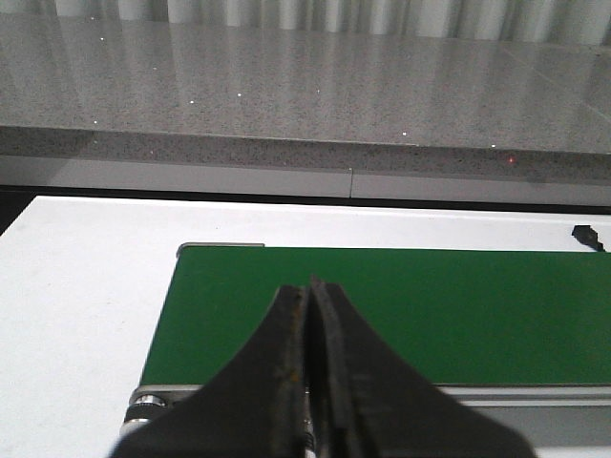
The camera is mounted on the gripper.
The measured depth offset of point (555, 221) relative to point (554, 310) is 239mm.
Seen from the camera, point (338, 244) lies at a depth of 563mm.
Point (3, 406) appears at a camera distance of 365mm.
